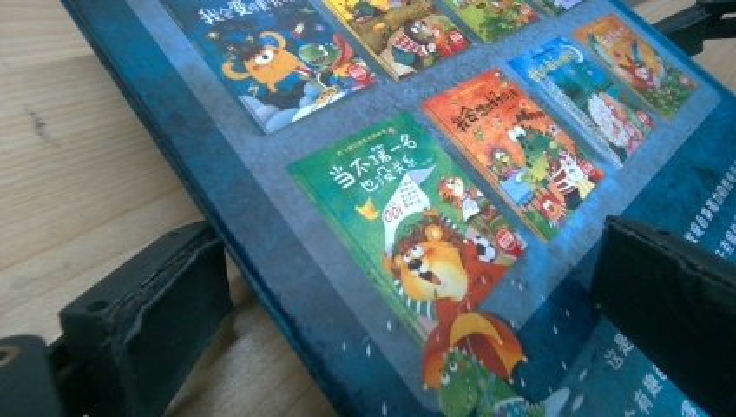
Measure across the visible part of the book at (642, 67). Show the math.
True size ≈ 5.0 cm
Opposite edges: (590, 23), (683, 102)
Size in the image = sqrt((683 - 590)^2 + (102 - 23)^2) = 122 px
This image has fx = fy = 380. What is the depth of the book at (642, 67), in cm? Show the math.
Distance from the camera = focal length * true size / size in the image = 380 * 5.0 / 122 = 15.6 cm
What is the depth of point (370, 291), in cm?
7.9
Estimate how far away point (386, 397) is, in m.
0.071
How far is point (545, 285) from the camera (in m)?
0.093
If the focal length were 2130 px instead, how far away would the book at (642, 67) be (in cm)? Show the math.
Distance from the camera = focal length * true size / size in the image = 2130 * 5.0 / 122 = 87.3 cm
